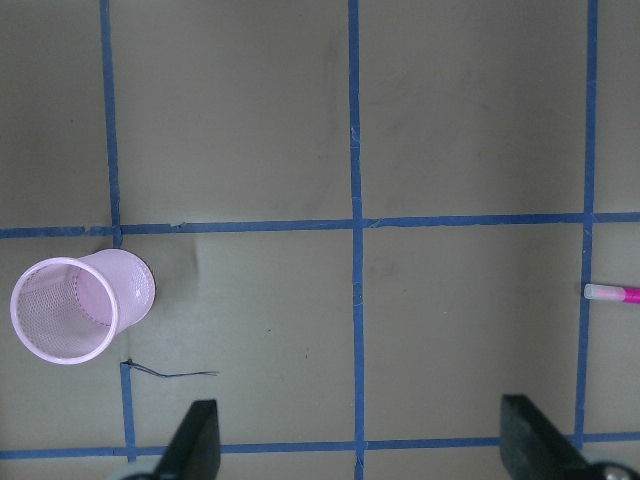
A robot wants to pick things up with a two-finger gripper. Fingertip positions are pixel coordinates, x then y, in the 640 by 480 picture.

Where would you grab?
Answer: [[108, 302], [139, 328]]

